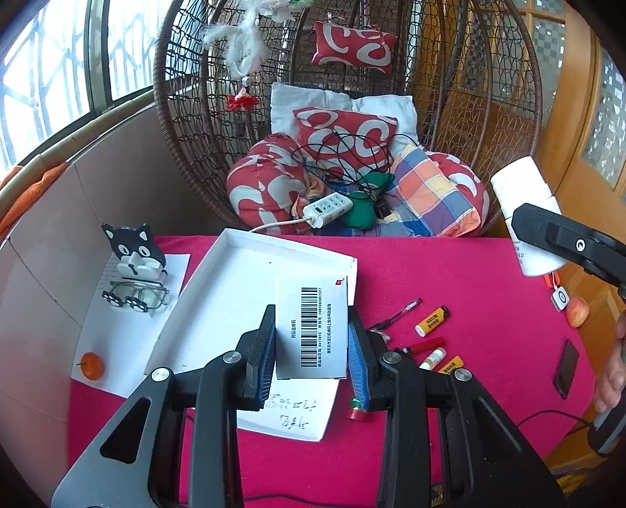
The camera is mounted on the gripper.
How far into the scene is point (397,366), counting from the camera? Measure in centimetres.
About 7.2 cm from the camera.
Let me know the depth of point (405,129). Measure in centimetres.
Roughly 77.0 cm.
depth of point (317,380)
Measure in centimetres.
Estimated at 30.5 cm.
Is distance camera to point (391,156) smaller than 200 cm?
yes
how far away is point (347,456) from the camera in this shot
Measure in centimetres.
Somewhere near 23.3 cm.
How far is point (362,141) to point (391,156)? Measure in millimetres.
Roughly 116 mm in a straight line.
